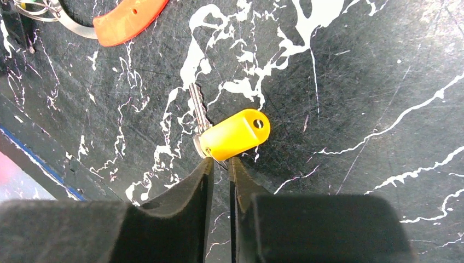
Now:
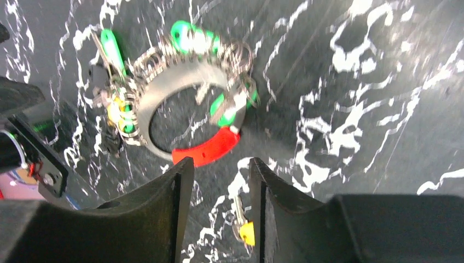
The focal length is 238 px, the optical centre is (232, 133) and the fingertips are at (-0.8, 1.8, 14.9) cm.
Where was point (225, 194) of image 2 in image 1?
[178, 85]
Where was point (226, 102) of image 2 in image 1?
out of view
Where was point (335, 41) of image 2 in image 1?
out of view
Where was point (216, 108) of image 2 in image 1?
out of view
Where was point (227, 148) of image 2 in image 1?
out of view
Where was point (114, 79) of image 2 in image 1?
out of view
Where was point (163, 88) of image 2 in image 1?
out of view
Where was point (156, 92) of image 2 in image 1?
out of view
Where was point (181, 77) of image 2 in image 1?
out of view
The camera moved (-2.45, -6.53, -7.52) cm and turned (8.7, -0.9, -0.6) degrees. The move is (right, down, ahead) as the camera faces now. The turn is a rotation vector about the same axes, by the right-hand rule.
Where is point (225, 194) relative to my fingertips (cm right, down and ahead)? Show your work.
In image 1: (178, 85)
Lens distortion: small
Corrected for the turn = (178, 85) rotated by (-8.7, 0.9, 0.6) degrees = (183, 121)
Shift in y = 121 − 194 = -73 px
Pixels from centre = 121 − 133 = -12 px
Depth = (focal length × move down − pixels from centre × move ahead) ÷ shift = (238 × (-6.53) − (-12) × (-7.52)) ÷ (-73) = (-1554.14 − 90.24) ÷ (-73) = -1644.38 ÷ (-73) = 22.5 cm
Right of the camera = (x − centre x) × depth ÷ focal length = (225 − 232) × 22.5 ÷ 238 = -0.7 cm
Down from the camera = (y − centre y) × depth ÷ focal length = (194 − 133) × 22.5 ÷ 238 = 5.8 cm
From the fingertips = (right, down, depth) − fingertips = (-0.7, 5.8, 22.5) − (-0.8, 1.8, 14.9) = (0.1, 4.0, 7.6) cm
Would closing now pinch that exact spot? no
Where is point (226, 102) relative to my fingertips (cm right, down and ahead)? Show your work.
In image 1: out of view, so can't triangulate
Estimated depth ≈ 18.9 cm
Right of the camera = (x − centre x) × depth ÷ focal length = (226 − 232) × 18.9 ÷ 238 = -0.5 cm
Down from the camera = (y − centre y) × depth ÷ focal length = (102 − 133) × 18.9 ÷ 238 = -2.5 cm
From the fingertips = (right, down, depth) − fingertips = (-0.5, -2.5, 18.9) − (-0.8, 1.8, 14.9) = (0.3, -4.3, 4.0) cm
Would closing now pinch that exact spot? no
